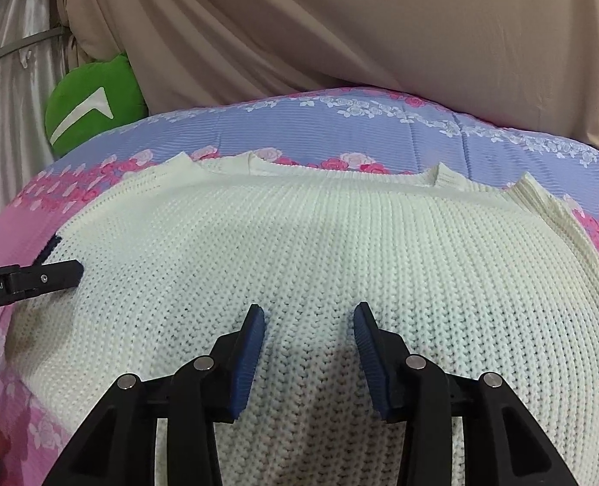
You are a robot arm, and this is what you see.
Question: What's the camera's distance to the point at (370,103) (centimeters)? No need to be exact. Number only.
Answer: 35

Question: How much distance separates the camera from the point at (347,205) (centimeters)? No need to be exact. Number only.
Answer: 17

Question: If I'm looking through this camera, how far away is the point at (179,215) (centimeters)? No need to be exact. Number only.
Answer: 17

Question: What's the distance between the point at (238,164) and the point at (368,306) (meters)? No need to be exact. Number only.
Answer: 0.20

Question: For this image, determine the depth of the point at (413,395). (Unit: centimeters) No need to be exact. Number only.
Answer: 6

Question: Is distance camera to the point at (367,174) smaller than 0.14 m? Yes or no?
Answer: no

